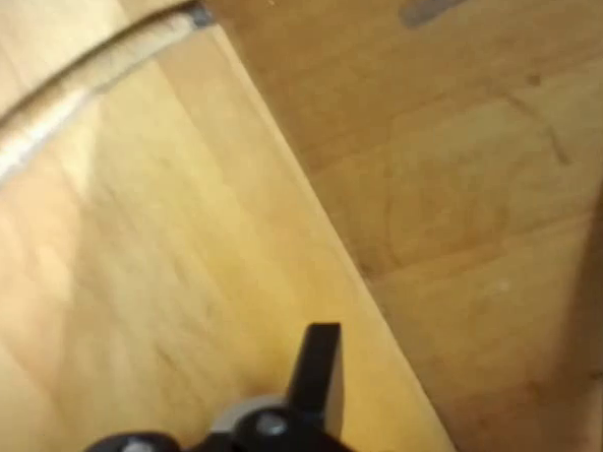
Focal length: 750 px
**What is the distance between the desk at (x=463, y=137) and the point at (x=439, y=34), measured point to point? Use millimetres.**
Best guess: 27 millimetres.

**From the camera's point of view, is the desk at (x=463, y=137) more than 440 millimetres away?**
no

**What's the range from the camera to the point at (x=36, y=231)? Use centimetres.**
It's 14.2 centimetres away.

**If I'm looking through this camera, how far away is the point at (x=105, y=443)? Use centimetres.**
Approximately 11.2 centimetres.

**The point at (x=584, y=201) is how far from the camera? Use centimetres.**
I'd estimate 18.7 centimetres.

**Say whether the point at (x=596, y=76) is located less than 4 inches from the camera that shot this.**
no

